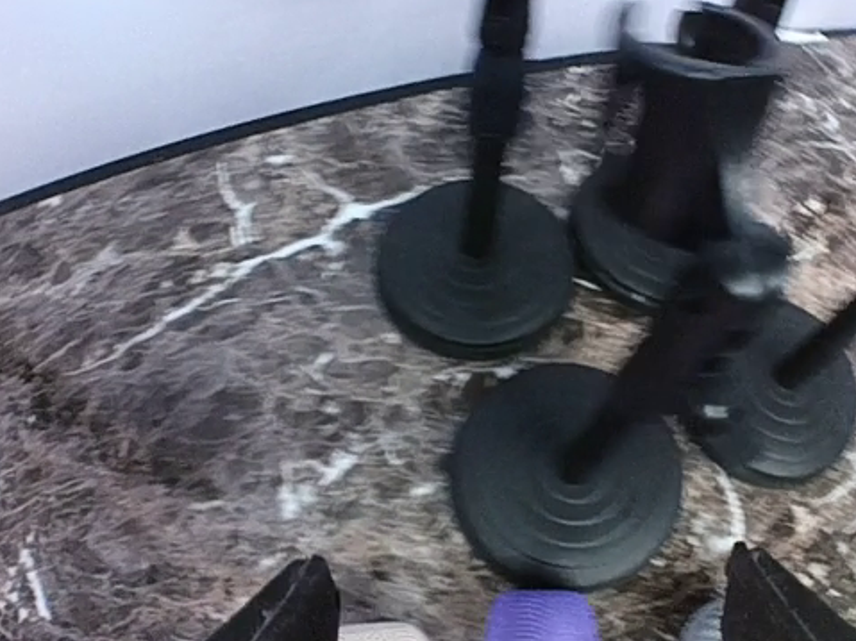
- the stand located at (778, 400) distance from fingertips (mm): 238
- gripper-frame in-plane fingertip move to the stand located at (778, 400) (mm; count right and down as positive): 131, 94
